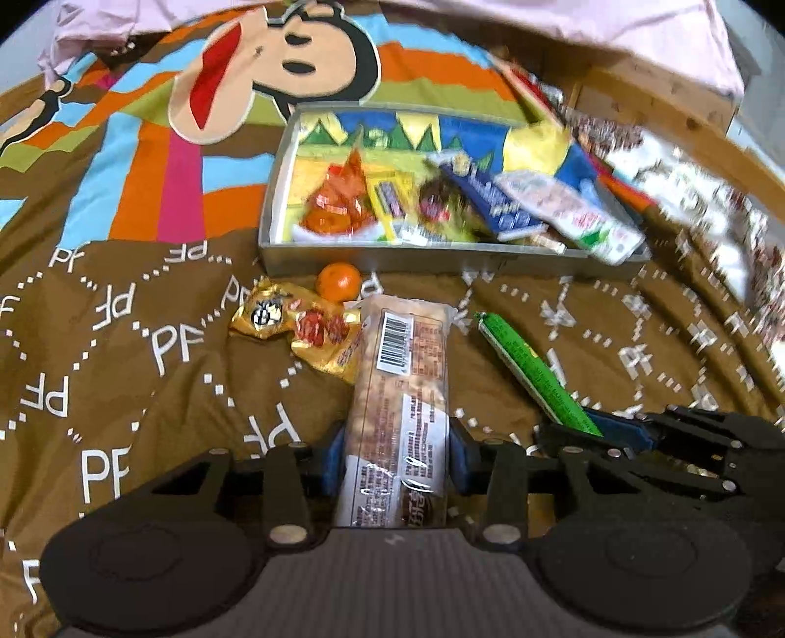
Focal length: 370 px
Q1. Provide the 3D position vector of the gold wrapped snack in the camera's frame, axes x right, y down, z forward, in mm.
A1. [-58, -7, 212]

